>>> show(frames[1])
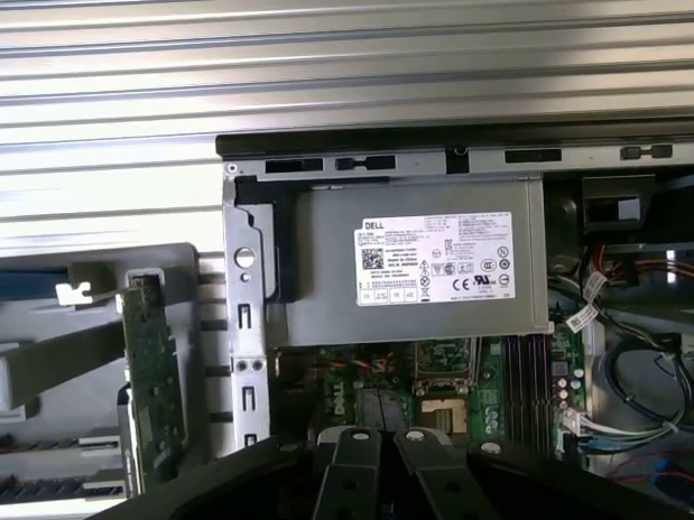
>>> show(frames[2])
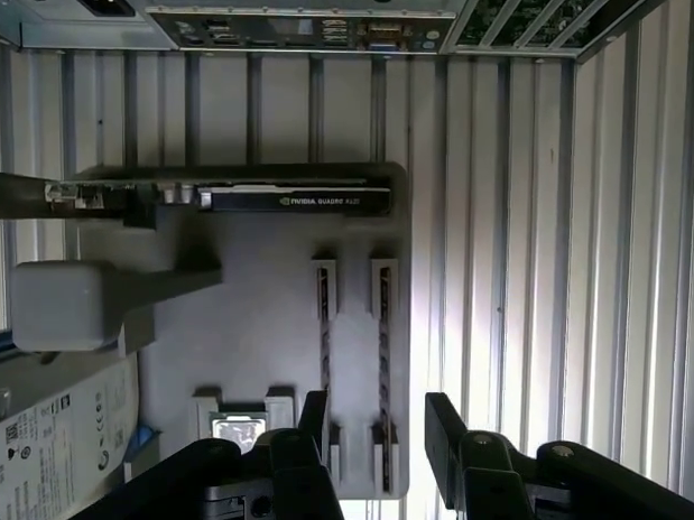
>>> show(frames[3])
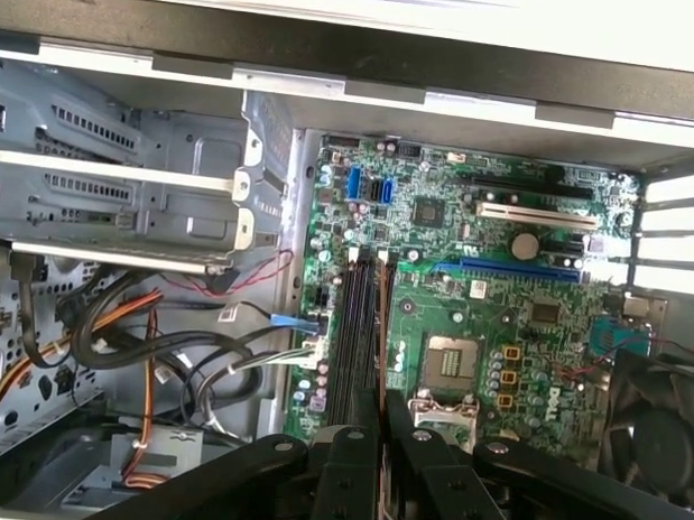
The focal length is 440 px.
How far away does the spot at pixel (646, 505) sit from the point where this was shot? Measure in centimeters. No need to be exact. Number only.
8

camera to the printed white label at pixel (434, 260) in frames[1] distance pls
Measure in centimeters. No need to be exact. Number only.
22

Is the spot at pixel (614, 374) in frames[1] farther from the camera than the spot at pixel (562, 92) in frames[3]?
Yes

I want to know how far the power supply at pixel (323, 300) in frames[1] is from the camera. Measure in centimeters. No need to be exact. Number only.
22

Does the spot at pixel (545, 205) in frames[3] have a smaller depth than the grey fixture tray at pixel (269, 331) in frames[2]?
No

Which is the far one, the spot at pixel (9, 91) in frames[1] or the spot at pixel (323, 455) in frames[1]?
spot at pixel (9, 91) in frames[1]

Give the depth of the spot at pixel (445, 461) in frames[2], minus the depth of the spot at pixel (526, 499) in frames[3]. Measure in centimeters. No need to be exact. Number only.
2

